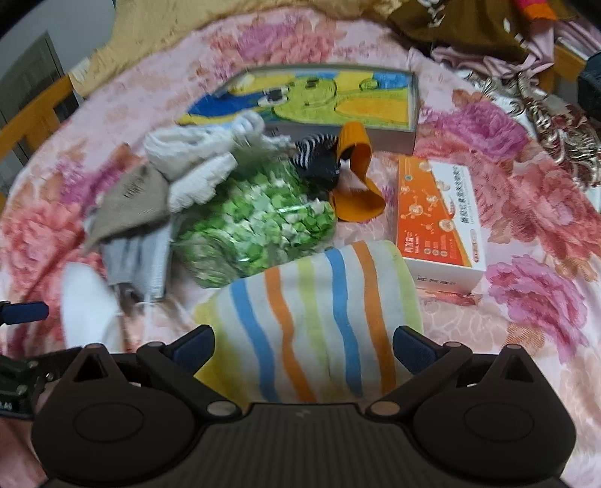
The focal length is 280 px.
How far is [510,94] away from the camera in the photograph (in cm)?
30.5

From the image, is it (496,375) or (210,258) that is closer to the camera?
(496,375)

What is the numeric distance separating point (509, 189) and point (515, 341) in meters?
0.166

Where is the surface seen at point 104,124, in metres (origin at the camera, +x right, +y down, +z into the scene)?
(-0.357, -0.243, 0.357)

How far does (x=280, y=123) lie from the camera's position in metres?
0.322

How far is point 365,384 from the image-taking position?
17.2 centimetres

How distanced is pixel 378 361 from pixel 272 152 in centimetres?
20.3

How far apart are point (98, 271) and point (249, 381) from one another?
186 millimetres

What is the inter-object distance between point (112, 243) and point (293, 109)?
1.127 feet

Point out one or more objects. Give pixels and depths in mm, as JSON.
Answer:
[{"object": "orange-and-black sock", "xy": [358, 206], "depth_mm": 270}, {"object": "orange-and-white carton", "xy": [439, 222], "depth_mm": 211}, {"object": "striped cloth", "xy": [319, 311], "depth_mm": 198}, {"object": "green-patterned bag", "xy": [259, 225], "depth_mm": 225}, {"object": "yellow cartoon lid", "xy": [319, 98], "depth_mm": 421}]

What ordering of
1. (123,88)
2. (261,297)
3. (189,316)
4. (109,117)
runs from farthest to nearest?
(123,88)
(109,117)
(189,316)
(261,297)

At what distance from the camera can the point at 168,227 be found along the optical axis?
0.708ft

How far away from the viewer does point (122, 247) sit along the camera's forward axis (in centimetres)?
20.1

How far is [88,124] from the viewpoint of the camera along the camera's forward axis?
34.5 centimetres

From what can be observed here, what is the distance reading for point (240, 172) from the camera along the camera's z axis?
0.256m

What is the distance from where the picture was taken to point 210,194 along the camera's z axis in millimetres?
194

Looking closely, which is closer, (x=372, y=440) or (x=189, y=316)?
(x=372, y=440)

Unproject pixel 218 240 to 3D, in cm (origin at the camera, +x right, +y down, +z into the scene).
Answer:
(-6.9, -1.5, 21.5)
